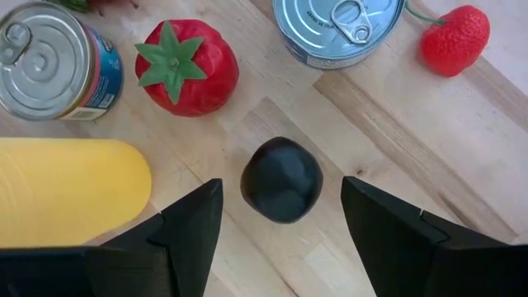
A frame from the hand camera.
1. As the camera sees it, on which side, right or left, is the small dark round fruit near column 281, row 179 free to be touched without a sideways swipe also catching the red tomato-like fruit near column 186, row 67?
A: right B: left
A
2. If a cloth is pulled across the picture starting from the right edge, which gets covered first: the red tomato-like fruit near column 186, row 67 or the small dark round fruit near column 281, row 179?
A: the red tomato-like fruit B: the small dark round fruit
B
3. Would a gripper entering from the right border of the photo reach the small strawberry near column 455, row 41 sooner than one entering from the left border?
A: yes B: no
A
4. After a quarter turn clockwise, is the small strawberry near column 455, row 41 below or above the yellow bottle near column 70, row 186?
A: below B: above
A
